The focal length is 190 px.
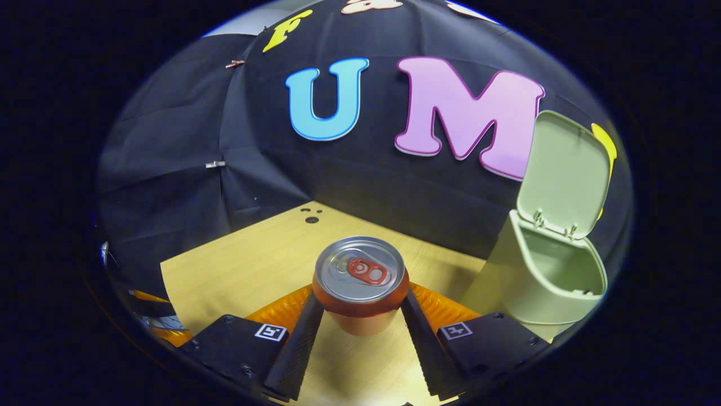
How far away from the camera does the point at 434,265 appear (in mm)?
458

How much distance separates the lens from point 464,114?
29.2 cm

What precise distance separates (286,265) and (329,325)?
0.731 feet

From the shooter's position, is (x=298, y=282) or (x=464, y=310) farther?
(x=298, y=282)

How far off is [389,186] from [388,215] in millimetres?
124

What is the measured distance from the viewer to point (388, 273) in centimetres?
9.4

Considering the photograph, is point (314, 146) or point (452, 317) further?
point (314, 146)

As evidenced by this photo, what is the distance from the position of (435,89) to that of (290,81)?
46.1 cm

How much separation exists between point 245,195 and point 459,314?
3.192 feet

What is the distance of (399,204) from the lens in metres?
0.533

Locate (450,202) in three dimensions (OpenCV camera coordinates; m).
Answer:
(0.232, -0.019, 0.430)

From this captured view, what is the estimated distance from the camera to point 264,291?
337 millimetres

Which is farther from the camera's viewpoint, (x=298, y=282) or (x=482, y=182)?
(x=298, y=282)

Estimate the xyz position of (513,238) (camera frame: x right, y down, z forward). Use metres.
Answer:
(0.168, 0.036, 0.144)

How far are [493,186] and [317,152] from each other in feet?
1.779

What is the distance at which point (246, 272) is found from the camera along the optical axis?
1.229 ft

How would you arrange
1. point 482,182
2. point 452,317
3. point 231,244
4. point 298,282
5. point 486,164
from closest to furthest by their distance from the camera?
point 452,317 < point 486,164 < point 482,182 < point 298,282 < point 231,244

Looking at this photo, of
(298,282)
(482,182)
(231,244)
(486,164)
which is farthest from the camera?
(231,244)

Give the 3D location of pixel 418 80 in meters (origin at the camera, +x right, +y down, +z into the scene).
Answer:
(0.132, -0.334, 0.297)

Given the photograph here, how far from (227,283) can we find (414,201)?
566mm

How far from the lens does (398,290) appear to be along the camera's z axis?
0.306 ft

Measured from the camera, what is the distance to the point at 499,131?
26.5cm

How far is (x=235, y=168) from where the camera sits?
690 millimetres
